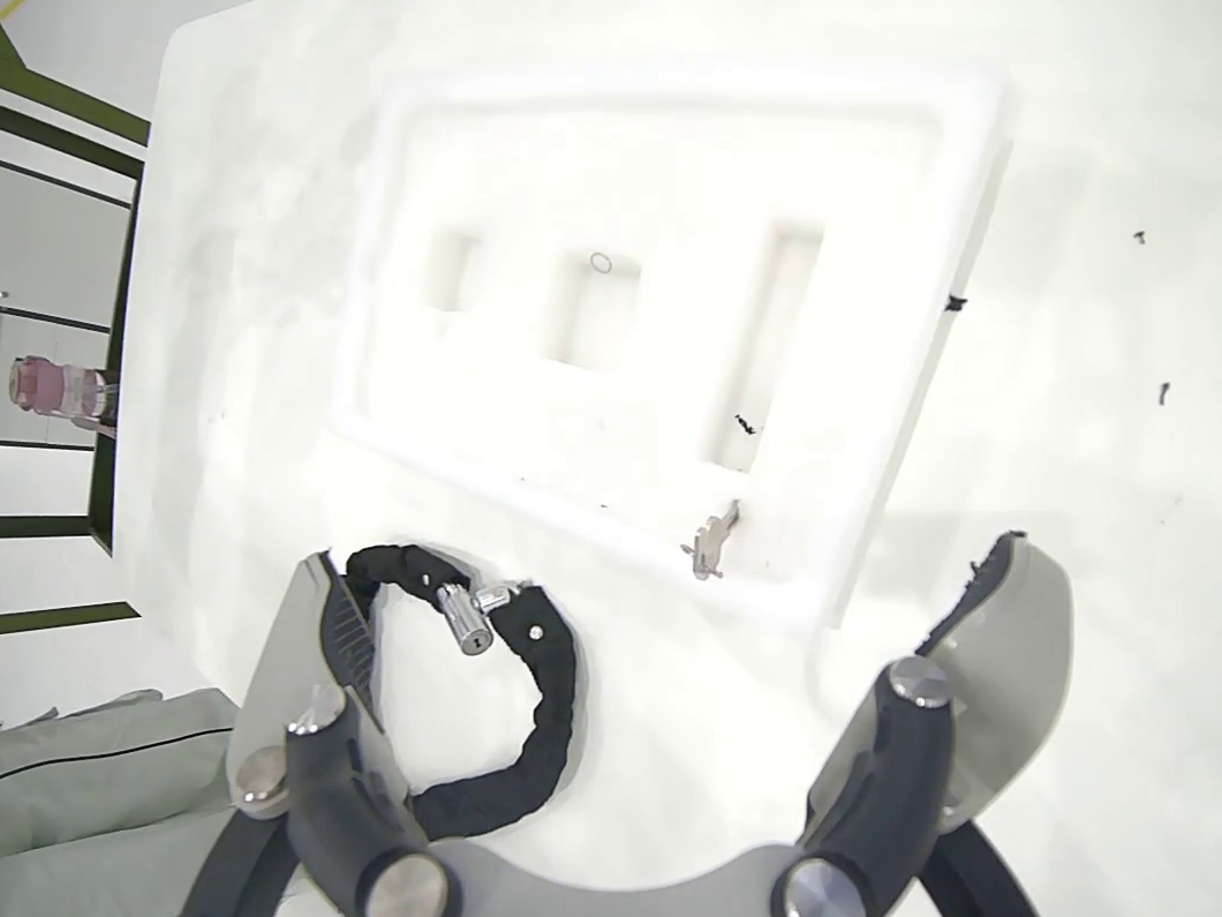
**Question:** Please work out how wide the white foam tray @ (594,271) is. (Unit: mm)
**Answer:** Approximately 217 millimeters

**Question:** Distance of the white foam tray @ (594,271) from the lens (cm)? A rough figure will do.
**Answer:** Approximately 26 centimeters

